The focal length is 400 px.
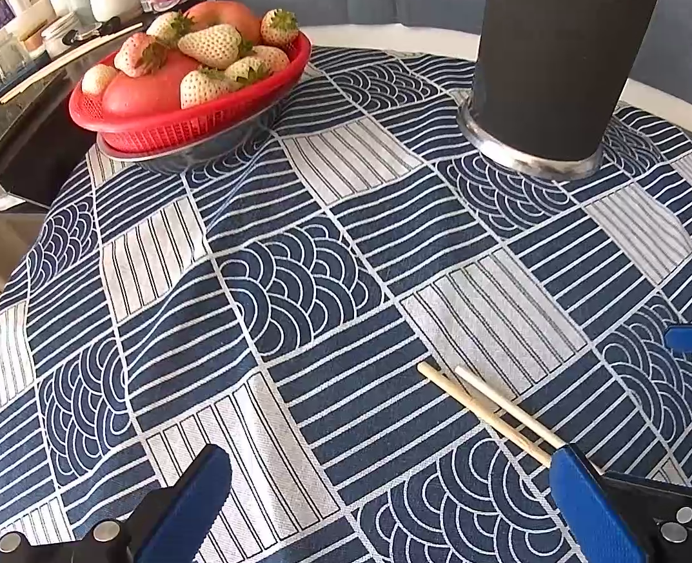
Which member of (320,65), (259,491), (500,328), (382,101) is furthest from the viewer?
(320,65)

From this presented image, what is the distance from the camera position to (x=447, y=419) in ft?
0.53

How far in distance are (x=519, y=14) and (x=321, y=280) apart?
0.19m

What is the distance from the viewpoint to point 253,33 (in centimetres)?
24.4

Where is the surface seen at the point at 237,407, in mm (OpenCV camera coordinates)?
(-52, 57, 174)

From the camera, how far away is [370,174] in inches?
9.82

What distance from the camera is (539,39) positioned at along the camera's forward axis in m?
0.17

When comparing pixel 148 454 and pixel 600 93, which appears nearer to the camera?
pixel 148 454

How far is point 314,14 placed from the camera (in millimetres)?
402

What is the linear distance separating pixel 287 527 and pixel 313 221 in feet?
0.54

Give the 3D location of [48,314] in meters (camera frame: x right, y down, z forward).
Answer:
(-0.203, 0.014, 0.213)

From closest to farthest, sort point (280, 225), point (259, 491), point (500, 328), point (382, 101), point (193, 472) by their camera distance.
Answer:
point (193, 472), point (259, 491), point (500, 328), point (280, 225), point (382, 101)

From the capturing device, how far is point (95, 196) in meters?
0.27

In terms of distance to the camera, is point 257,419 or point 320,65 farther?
point 320,65

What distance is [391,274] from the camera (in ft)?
0.68

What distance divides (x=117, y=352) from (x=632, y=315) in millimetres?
291

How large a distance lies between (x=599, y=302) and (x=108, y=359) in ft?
0.91

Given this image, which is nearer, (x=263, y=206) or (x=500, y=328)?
(x=500, y=328)

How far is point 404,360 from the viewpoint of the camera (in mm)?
180

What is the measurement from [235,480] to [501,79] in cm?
26.8

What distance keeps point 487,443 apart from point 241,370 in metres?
0.12

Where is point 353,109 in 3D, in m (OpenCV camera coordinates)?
(0.003, -0.136, 0.294)

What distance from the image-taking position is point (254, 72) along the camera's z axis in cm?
21.8
